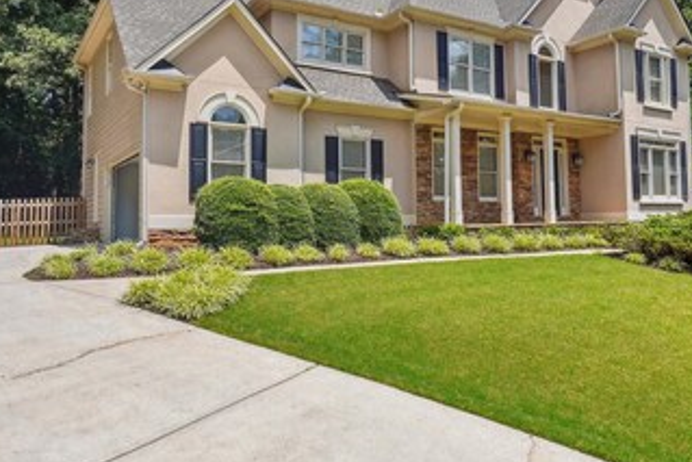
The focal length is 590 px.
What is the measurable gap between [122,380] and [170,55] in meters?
9.44

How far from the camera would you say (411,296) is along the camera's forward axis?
8.12 meters

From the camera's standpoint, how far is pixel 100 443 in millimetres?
4074

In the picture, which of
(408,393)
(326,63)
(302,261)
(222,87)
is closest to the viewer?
(408,393)

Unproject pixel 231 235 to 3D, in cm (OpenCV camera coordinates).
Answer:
(-206, 6, 1135)

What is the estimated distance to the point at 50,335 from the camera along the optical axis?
21.2 ft

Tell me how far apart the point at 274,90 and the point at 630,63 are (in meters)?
12.0

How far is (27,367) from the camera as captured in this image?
5504 millimetres

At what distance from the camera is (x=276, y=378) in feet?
17.4

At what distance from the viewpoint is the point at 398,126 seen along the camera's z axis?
16.6 m

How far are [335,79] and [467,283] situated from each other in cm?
892

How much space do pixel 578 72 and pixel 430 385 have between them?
17.3 meters

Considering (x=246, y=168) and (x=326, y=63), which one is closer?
(x=246, y=168)

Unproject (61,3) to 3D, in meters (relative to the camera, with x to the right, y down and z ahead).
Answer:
(-10.39, -8.53, 23.03)

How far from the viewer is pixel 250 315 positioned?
732 cm

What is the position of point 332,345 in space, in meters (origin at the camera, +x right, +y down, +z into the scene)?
(-0.09, 1.17, 6.20)

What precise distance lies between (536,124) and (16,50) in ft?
58.6

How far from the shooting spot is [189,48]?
43.5ft

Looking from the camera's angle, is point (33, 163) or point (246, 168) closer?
point (246, 168)

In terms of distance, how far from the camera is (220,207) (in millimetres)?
11423

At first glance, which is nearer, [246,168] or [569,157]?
[246,168]

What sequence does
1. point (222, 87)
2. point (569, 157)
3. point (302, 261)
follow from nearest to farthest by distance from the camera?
point (302, 261)
point (222, 87)
point (569, 157)

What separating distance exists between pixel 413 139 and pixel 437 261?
6365 mm
